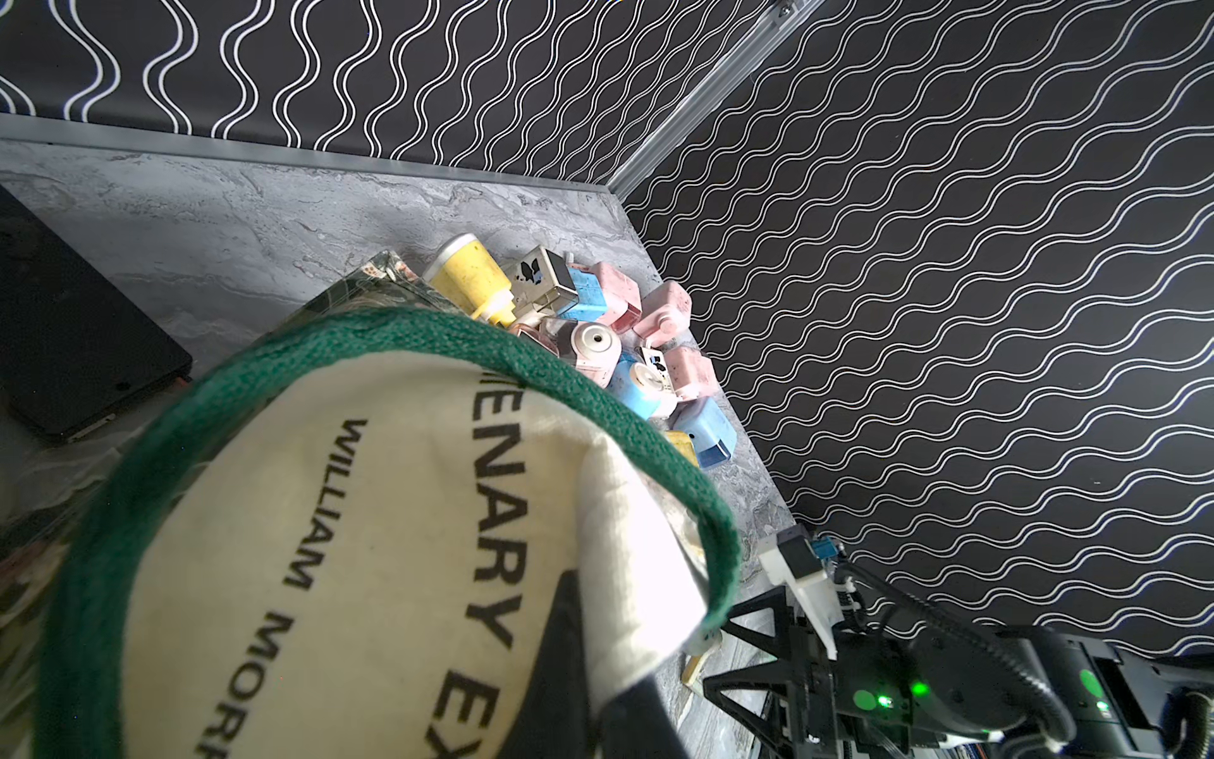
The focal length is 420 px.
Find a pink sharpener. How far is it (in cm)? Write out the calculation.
Pixel: (693, 377)
Endpoints: (684, 346), (699, 397)
Size in the image = √((699 - 684)² + (397 - 346)²) = 53 px
True size ≈ 7.8 cm
Distance = focal length · true size / size in the image = 420 · 7.8 / 53 = 61.8 cm
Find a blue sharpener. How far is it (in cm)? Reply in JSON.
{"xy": [702, 420], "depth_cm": 60.0}
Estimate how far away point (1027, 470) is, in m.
0.604
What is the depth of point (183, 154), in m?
0.331
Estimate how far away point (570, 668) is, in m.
0.065
